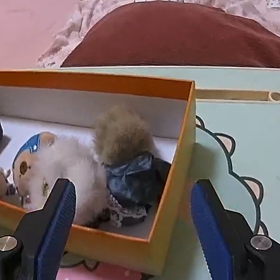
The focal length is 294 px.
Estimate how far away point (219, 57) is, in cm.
33.4
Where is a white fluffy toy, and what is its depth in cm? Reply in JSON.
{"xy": [76, 170], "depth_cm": 16.5}
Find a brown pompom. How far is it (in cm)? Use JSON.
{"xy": [123, 132], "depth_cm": 21.6}
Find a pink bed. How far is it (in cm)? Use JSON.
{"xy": [0, 22], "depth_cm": 97.7}
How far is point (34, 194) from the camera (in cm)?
17.5
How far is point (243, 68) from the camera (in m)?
0.322
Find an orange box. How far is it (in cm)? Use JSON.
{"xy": [115, 251], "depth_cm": 15.2}
